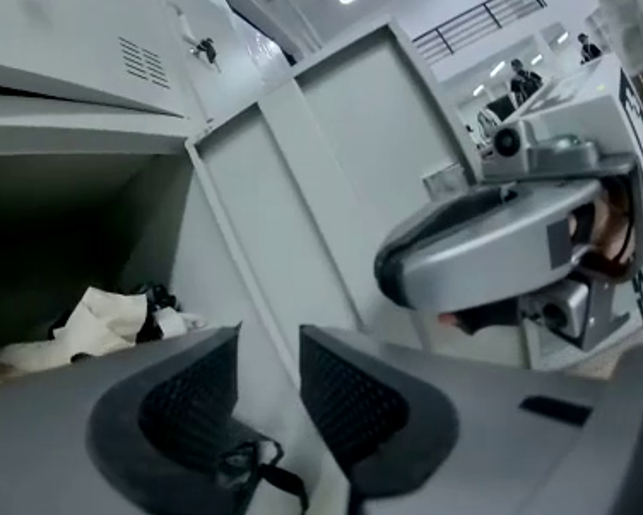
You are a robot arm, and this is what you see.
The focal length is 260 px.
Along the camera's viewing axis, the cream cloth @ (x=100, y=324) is 0.161 m out.
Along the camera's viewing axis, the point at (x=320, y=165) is 0.233 m out.
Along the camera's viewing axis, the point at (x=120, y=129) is 0.167 m out.
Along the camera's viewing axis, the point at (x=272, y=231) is 0.268 m out.
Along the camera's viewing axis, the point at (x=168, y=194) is 0.305 m out.
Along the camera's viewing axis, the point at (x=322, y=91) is 0.222 m out.
